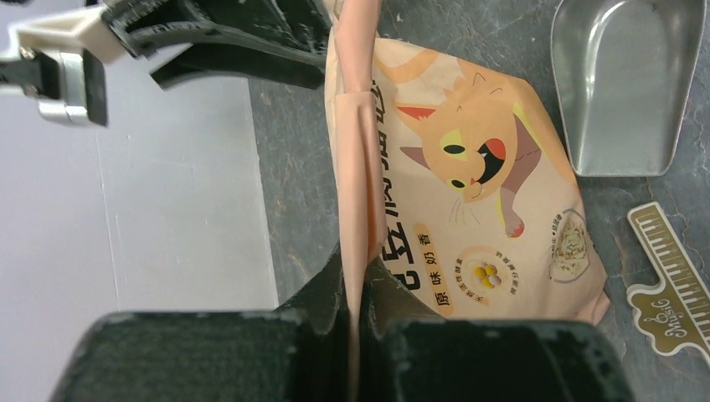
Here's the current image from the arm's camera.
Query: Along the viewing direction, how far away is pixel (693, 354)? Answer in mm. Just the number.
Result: 245
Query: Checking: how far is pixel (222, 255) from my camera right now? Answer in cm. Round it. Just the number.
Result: 61
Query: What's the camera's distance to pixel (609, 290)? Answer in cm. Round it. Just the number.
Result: 28
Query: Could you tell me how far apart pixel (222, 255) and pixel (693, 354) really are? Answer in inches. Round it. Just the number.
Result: 23
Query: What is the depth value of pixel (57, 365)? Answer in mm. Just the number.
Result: 453
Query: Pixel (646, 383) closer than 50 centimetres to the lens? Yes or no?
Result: yes
